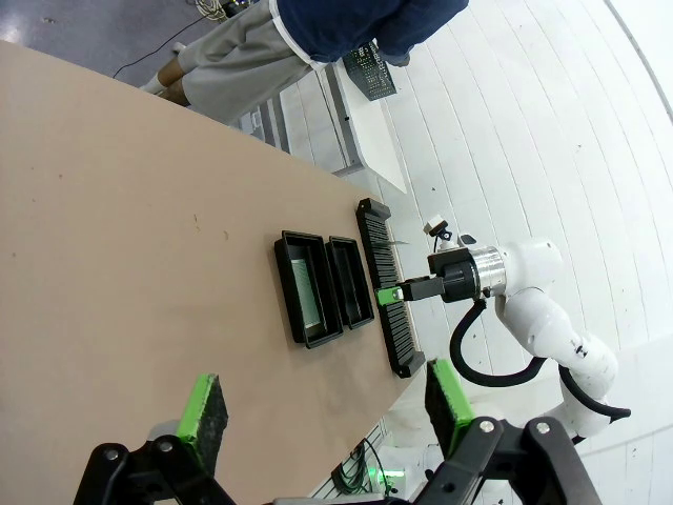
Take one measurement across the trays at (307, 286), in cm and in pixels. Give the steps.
Real span: about 18.8 cm
Opposite edges: (296, 233), (319, 344)
Span in the image = sqrt((319 - 296)^2 + (344 - 233)^2) = 113 px
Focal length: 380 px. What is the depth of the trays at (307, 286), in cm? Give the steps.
Depth = focal length * real span / span in the image = 380 * 18.8 / 113 = 63.2 cm
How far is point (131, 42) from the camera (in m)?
1.516
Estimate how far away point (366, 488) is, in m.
0.916
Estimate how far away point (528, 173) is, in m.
1.844
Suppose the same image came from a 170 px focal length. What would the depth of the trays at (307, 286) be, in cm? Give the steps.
Depth = focal length * real span / span in the image = 170 * 18.8 / 113 = 28.3 cm
